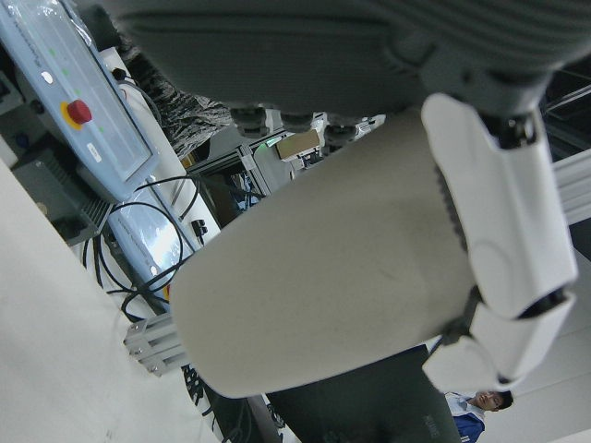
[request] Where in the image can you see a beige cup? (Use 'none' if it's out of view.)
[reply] (323, 267)
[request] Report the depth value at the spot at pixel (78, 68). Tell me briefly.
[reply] Approximately 24.0 inches.
